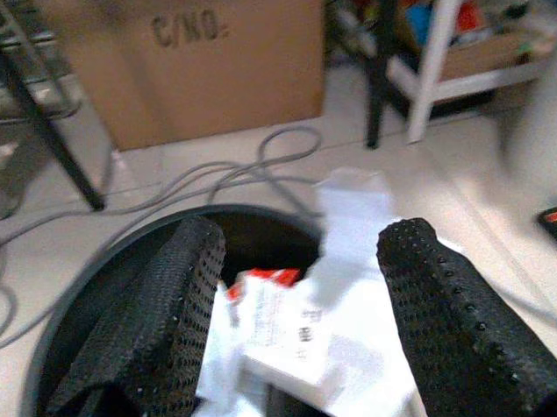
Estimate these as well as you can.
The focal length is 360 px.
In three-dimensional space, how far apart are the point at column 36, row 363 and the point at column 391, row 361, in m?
0.235 m
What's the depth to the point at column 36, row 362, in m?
0.244 m
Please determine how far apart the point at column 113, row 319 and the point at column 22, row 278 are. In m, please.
0.687 m
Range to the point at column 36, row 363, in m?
0.244 m
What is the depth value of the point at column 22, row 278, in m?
0.604 m
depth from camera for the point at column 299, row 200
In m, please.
0.659 m
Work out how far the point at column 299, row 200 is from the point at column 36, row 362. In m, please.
0.479 m
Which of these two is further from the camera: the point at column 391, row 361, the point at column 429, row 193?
the point at column 429, row 193
